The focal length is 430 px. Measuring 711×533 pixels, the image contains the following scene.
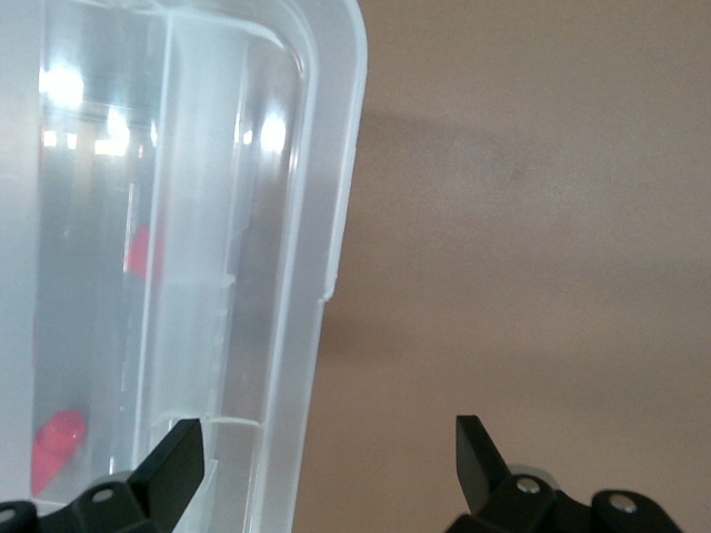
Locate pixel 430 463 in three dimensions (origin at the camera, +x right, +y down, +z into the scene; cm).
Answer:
(5.8, 15.7, 34.4)

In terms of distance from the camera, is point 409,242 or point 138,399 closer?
point 138,399

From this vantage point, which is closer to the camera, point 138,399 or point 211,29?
point 211,29

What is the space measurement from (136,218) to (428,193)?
191 mm

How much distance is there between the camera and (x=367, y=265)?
0.316 meters

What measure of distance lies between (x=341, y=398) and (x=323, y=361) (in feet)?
0.108

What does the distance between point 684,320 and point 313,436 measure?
0.984 ft

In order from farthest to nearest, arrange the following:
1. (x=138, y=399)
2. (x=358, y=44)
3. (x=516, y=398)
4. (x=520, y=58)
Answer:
1. (x=516, y=398)
2. (x=520, y=58)
3. (x=138, y=399)
4. (x=358, y=44)

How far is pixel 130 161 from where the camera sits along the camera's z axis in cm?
18.8

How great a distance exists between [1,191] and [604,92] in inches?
14.19

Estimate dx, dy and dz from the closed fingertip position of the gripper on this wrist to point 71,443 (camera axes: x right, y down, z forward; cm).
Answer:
(-14.1, 3.3, 6.1)

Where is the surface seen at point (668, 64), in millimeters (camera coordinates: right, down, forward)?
(213, -140, 293)

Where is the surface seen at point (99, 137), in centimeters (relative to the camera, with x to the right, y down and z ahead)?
(-11.3, -5.7, 18.5)

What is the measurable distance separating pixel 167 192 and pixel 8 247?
11.5cm

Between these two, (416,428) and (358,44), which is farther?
(416,428)

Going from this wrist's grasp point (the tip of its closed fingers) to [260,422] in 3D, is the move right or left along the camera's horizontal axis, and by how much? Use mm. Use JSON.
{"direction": "left", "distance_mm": 24}

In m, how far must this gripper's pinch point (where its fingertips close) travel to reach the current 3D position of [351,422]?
0.184

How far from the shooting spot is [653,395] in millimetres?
336

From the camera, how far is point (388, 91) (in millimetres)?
295

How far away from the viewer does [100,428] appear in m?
0.221

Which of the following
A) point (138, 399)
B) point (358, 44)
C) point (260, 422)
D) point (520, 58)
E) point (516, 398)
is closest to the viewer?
point (358, 44)

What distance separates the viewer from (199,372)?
162mm

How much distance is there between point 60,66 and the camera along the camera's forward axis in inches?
6.86

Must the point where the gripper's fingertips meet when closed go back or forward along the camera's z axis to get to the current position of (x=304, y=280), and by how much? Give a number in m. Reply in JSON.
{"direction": "back", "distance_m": 0.032}

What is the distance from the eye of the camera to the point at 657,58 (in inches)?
11.52

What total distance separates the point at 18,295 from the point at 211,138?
14.8 cm

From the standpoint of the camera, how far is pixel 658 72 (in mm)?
294
